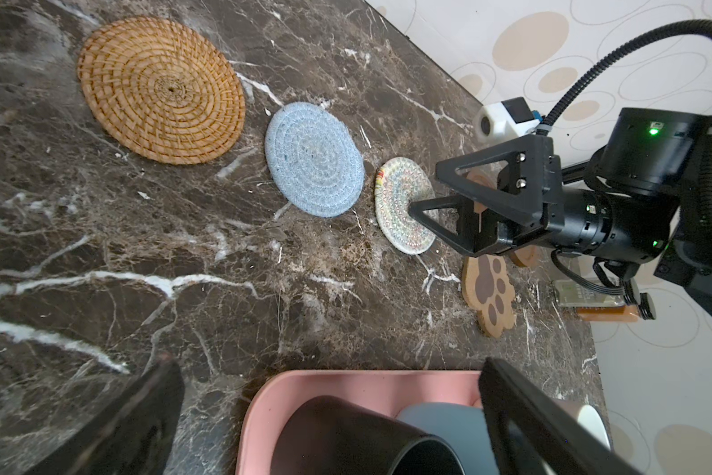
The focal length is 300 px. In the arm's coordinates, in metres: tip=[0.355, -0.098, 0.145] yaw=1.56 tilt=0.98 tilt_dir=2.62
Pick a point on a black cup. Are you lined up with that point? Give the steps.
Black cup: at (340, 438)
Where the gripper would land if lowered vertically: (206, 350)
Gap right in the image ≈ 0.066 m
Gap up in the image ≈ -0.044 m
Image right, in the arm's axes = (cos(yaw), sin(yaw)) = (cos(1.56), sin(1.56)) = (0.011, 1.000)
Image up, in the arm's axes = (-sin(yaw), cos(yaw)) = (-1.000, 0.011)
Move = gap right * image right + gap up * image up = 0.066 * (0.011, 1.000) + (-0.044) * (-1.000, 0.011) = (0.045, 0.066) m
New position = tip + move = (0.355, -0.098) + (0.045, 0.066) = (0.400, -0.032) m
Distance to move = sqrt(0.045^2 + 0.066^2) = 0.080 m
Lined up (within 0.02 m)? 0.080 >= 0.02, so no
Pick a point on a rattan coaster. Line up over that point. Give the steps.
Rattan coaster: at (161, 84)
Where the gripper would land if lowered vertically: (206, 350)
Gap right in the image ≈ -0.056 m
Gap up in the image ≈ 0.164 m
Image right, in the arm's axes = (cos(yaw), sin(yaw)) = (cos(1.56), sin(1.56)) = (0.011, 1.000)
Image up, in the arm's axes = (-sin(yaw), cos(yaw)) = (-1.000, 0.011)
Move = gap right * image right + gap up * image up = -0.056 * (0.011, 1.000) + 0.164 * (-1.000, 0.011) = (-0.165, -0.054) m
New position = tip + move = (0.355, -0.098) + (-0.165, -0.054) = (0.190, -0.152) m
Distance to move = sqrt((-0.165)^2 + (-0.054)^2) = 0.174 m
Lined up to begin with (within 0.02 m)? 0.174 >= 0.02, so no
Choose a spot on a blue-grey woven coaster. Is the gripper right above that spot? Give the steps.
Blue-grey woven coaster: at (310, 150)
Where the gripper would land if lowered vertically: (206, 350)
Gap right in the image ≈ 0.070 m
Gap up in the image ≈ 0.156 m
Image right, in the arm's axes = (cos(yaw), sin(yaw)) = (cos(1.56), sin(1.56)) = (0.011, 1.000)
Image up, in the arm's axes = (-sin(yaw), cos(yaw)) = (-1.000, 0.011)
Move = gap right * image right + gap up * image up = 0.070 * (0.011, 1.000) + 0.156 * (-1.000, 0.011) = (-0.155, 0.072) m
New position = tip + move = (0.355, -0.098) + (-0.155, 0.072) = (0.200, -0.026) m
Distance to move = sqrt((-0.155)^2 + 0.072^2) = 0.171 m
Lined up (within 0.02 m)? 0.171 >= 0.02, so no
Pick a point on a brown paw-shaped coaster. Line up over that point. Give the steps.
Brown paw-shaped coaster: at (487, 288)
Where the gripper would land if lowered vertically: (206, 350)
Gap right in the image ≈ 0.355 m
Gap up in the image ≈ 0.053 m
Image right, in the arm's axes = (cos(yaw), sin(yaw)) = (cos(1.56), sin(1.56)) = (0.011, 1.000)
Image up, in the arm's axes = (-sin(yaw), cos(yaw)) = (-1.000, 0.011)
Move = gap right * image right + gap up * image up = 0.355 * (0.011, 1.000) + 0.053 * (-1.000, 0.011) = (-0.049, 0.356) m
New position = tip + move = (0.355, -0.098) + (-0.049, 0.356) = (0.306, 0.258) m
Distance to move = sqrt((-0.049)^2 + 0.356^2) = 0.359 m
Lined up to begin with (within 0.02 m)? 0.359 >= 0.02, so no
